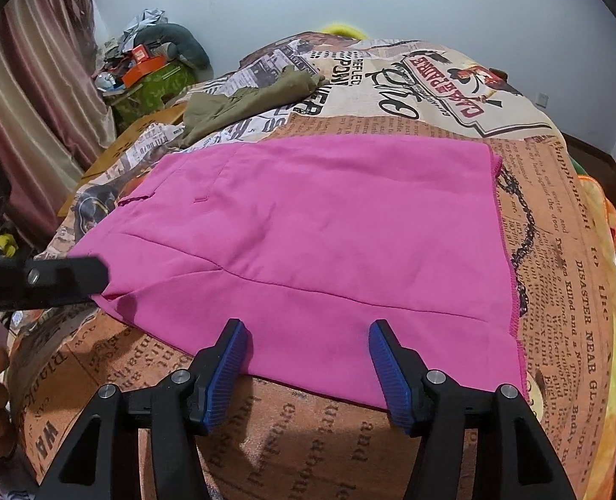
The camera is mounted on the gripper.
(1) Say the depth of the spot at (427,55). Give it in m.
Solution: about 0.411 meters
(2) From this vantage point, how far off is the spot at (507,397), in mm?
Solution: about 53 millimeters
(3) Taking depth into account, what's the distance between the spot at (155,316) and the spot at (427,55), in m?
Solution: about 0.643 meters
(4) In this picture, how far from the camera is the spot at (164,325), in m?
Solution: about 0.112 meters
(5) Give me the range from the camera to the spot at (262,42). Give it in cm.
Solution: about 119.2 centimeters
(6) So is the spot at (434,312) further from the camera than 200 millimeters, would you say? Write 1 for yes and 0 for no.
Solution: 0
